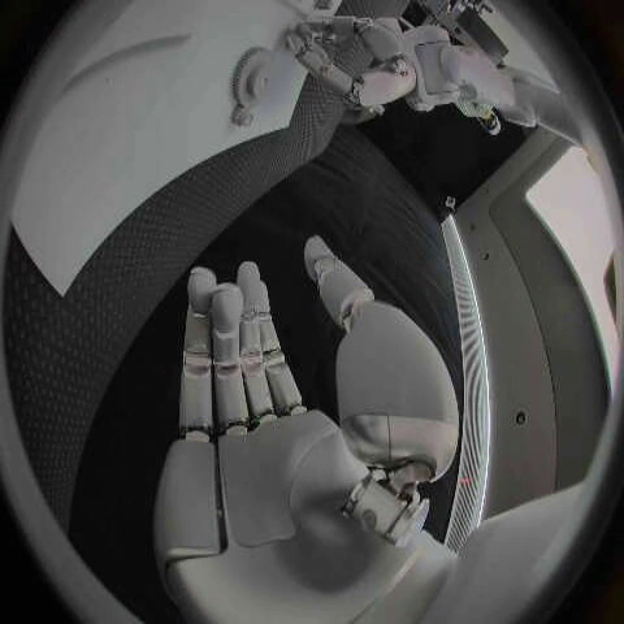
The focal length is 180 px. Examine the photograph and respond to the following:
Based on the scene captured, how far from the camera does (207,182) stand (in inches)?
7.36

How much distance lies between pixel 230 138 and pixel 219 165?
35 millimetres

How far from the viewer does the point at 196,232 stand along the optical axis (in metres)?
0.230

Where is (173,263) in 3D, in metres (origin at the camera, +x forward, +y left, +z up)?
(0.210, 0.200, 0.057)

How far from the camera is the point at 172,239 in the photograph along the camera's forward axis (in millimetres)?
185

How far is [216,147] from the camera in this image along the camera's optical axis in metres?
0.159

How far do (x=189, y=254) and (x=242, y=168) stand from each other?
145mm

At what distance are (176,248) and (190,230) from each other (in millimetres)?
30

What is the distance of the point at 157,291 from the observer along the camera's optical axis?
20.2cm

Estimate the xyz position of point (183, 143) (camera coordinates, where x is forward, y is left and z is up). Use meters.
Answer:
(0.114, 0.120, 0.131)

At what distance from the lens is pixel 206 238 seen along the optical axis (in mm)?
265

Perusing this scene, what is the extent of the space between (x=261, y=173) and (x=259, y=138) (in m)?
0.087

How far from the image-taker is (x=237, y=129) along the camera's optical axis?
168 mm

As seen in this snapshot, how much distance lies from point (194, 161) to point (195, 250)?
0.136 metres

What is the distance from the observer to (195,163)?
14.6 centimetres

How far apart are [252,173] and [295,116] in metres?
0.138

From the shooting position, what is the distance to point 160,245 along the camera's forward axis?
16.8cm

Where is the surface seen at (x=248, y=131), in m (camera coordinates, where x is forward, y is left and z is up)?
(0.191, 0.084, 0.206)
